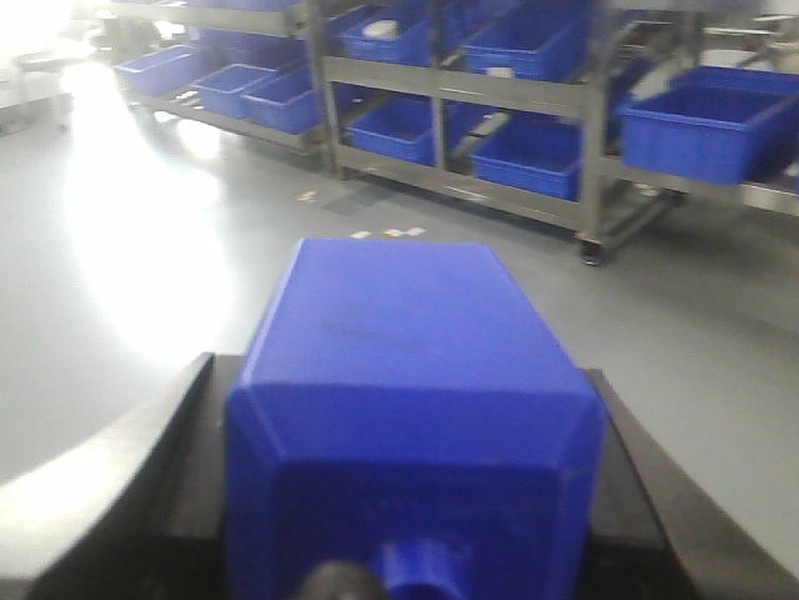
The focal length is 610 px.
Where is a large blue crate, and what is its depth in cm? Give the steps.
Location: (415, 428)
Endpoints: (226, 419), (606, 419)
Apparent size = 606 - 226 = 380 px
Actual size ~ 4.6 cm
Distance = focal length * actual size / apparent size = 610 * 4.6 / 380 = 7.4 cm
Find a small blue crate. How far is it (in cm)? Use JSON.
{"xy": [220, 90], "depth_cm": 328.1}
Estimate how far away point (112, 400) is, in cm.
171.0
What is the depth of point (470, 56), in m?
2.195
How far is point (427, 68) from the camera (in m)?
2.349
